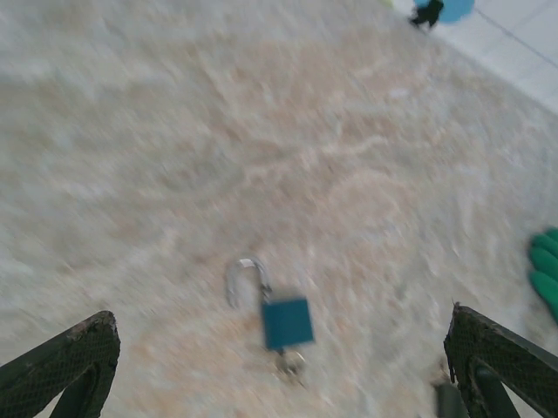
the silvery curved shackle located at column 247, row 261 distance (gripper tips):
0.18 m
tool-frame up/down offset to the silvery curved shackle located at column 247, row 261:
0.09 m down
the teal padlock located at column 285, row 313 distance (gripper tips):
0.17 m
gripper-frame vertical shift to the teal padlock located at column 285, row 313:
0.11 m down
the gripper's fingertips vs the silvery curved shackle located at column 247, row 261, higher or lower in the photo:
lower
